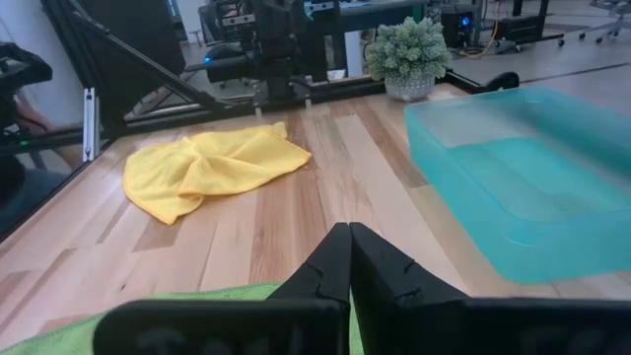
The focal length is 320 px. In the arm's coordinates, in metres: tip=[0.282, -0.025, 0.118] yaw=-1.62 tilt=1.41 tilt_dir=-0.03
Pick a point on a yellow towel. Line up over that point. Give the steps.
Yellow towel: pixel (220, 163)
Spot straight below the gripper: below the image
Error right in the image ≈ -0.155 m
Error up in the image ≈ 0.303 m
Image right, in the arm's axes = (cos(yaw), sin(yaw)) = (cos(-1.62), sin(-1.62)) = (-0.049, -0.999)
Image up, in the arm's axes = (-sin(yaw), cos(yaw)) = (0.999, -0.049)
Move = error right × image right + error up × image up = -0.155 × (-0.049, -0.999) + 0.303 × (0.999, -0.049) = (0.310, 0.140) m
Target = tip + move = (0.282, -0.025) + (0.310, 0.140) = (0.592, 0.115) m
Length of the move = √(0.310² + 0.140²) = 0.340 m
Lined up before the move (within 0.02 m)? 0.340 ≥ 0.02, so no
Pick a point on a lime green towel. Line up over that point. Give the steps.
Lime green towel: pixel (69, 340)
Spot straight below the gripper: below the image
Error right in the image ≈ -0.223 m
Error up in the image ≈ 0.068 m
Image right, in the arm's axes = (cos(yaw), sin(yaw)) = (cos(-1.62), sin(-1.62)) = (-0.049, -0.999)
Image up, in the arm's axes = (-sin(yaw), cos(yaw)) = (0.999, -0.049)
Move = error right × image right + error up × image up = -0.223 × (-0.049, -0.999) + 0.068 × (0.999, -0.049) = (0.079, 0.219) m
Target = tip + move = (0.282, -0.025) + (0.079, 0.219) = (0.361, 0.194) m
Length of the move = √(0.079² + 0.219²) = 0.233 m
Lined up before the move (within 0.02 m)? 0.233 ≥ 0.02, so no
